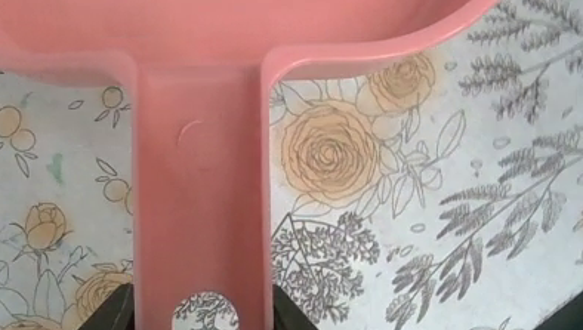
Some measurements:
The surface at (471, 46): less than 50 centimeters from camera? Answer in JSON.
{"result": true}

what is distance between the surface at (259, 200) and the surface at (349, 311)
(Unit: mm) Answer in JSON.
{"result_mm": 147}

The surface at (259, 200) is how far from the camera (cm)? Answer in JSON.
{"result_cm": 12.2}

